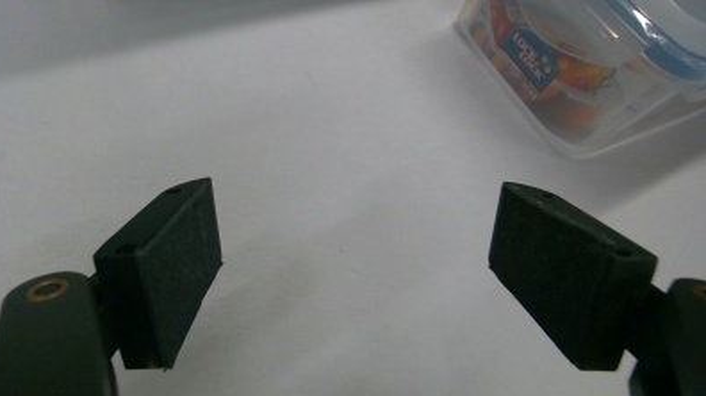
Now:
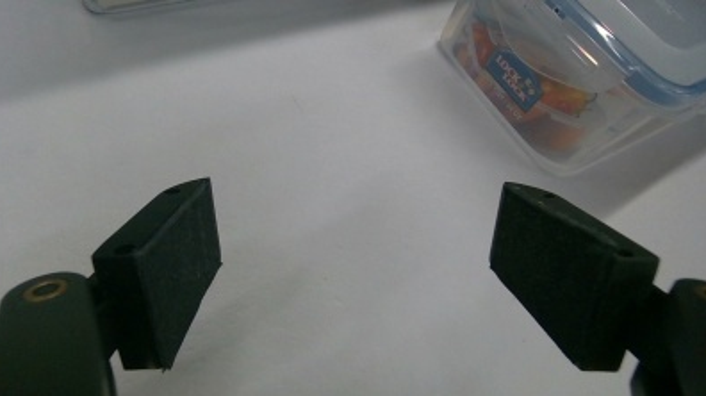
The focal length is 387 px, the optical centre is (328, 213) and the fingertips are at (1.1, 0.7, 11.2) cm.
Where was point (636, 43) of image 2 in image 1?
[658, 15]
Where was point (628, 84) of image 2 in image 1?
[648, 57]
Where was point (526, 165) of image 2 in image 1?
[540, 146]
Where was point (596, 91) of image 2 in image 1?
[614, 66]
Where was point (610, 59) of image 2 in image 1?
[630, 30]
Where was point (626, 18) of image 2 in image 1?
out of view
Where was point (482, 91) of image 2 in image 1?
[497, 71]
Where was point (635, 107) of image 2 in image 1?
[655, 83]
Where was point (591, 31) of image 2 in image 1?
[611, 2]
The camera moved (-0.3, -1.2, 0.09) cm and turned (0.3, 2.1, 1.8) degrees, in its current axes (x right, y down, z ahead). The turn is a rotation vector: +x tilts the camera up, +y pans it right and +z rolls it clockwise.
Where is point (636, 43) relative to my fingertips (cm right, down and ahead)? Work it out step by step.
Same point in image 1: (658, 15)
Lens distortion: small
With the camera's turn undone = (658, 15) rotated by (-0.3, -2.1, -1.8) degrees = (627, 14)
Shift in y = 14 - 43 = -29 px
Pixels from centre = 14 - 213 = -199 px
Depth = (focal length * move down - pixels from centre * move ahead) / shift = (387 * (-1.2) - (-199) * 0.09) / (-29) = (-464.4 - (-17.91)) / (-29) = -446.49 / (-29) = 15.4 cm
Right of the camera = (x - centre x) * depth / focal length = (636 - 328) * 15.4 / 387 = 12.3 cm
Down from the camera = (y - centre y) * depth / focal length = (43 - 213) * 15.4 / 387 = -6.8 cm
From the fingertips = (right, down, depth) - fingertips = (12.3, -6.8, 15.4) - (1.1, 0.7, 11.2) = (11.2, -7.5, 4.2) cm
Between the fingers? no
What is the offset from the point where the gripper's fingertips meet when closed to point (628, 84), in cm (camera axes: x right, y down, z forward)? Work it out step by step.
Same point in image 1: (648, 57)
Lens distortion: small
With the camera's turn undone = (648, 57) rotated by (-0.3, -2.1, -1.8) degrees = (619, 54)
Shift in y = 54 - 84 = -30 px
Pixels from centre = 54 - 213 = -159 px
Depth = (focal length * move down - pixels from centre * move ahead) / shift = (387 * (-1.2) - (-159) * 0.09) / (-30) = (-464.4 - (-14.31)) / (-30) = -450.09 / (-30) = 15.0 cm
Right of the camera: about 11.8 cm
Down from the camera: about -5.0 cm
From the fingertips = (right, down, depth) - fingertips = (11.8, -5.0, 15.0) - (1.1, 0.7, 11.2) = (10.7, -5.7, 3.8) cm
Between the fingers? no
